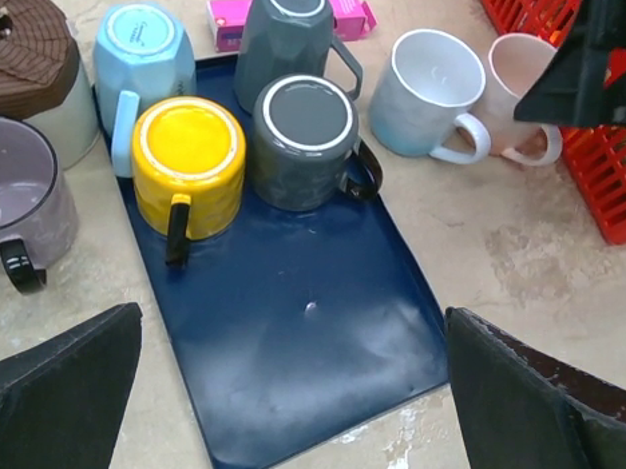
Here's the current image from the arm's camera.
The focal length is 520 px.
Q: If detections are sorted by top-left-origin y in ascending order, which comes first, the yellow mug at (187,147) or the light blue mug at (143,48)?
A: the light blue mug
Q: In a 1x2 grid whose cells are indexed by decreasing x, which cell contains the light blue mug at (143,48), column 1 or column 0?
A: column 1
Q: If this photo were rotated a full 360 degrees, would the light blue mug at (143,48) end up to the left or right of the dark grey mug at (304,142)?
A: left
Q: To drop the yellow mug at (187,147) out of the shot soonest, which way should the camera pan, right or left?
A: right
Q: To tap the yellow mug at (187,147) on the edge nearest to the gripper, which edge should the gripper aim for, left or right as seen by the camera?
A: right
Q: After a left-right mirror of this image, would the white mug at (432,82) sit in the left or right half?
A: left
